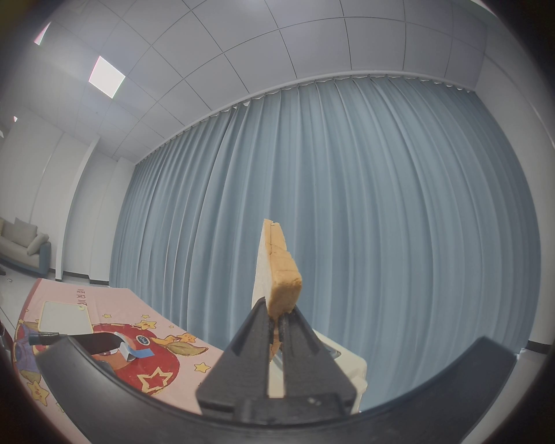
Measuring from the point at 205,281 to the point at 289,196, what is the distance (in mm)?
885

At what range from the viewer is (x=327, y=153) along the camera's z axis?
91.2 cm

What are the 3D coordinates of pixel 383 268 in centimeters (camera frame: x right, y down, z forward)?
(55.4, 24.6, 66.9)

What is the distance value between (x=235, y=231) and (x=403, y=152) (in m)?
1.278

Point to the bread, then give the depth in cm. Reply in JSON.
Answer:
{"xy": [276, 276], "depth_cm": 6.2}

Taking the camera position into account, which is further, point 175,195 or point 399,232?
point 175,195

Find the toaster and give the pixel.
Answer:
(341, 361)

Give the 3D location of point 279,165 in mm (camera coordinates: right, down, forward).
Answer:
(18, -414, 1061)

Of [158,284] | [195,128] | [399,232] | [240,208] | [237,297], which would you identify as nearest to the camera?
[399,232]

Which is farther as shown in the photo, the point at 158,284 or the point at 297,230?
the point at 158,284

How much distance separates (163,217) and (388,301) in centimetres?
209.8

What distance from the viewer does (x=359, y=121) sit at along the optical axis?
0.902 m

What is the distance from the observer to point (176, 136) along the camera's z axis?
6.643 feet

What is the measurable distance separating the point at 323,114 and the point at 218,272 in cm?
145.0

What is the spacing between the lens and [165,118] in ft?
5.493

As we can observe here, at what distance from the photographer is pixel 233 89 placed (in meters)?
1.402

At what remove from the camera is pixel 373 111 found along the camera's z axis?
87.5 cm

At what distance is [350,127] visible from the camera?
35.66 inches

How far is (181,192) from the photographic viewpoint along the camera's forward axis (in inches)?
55.45
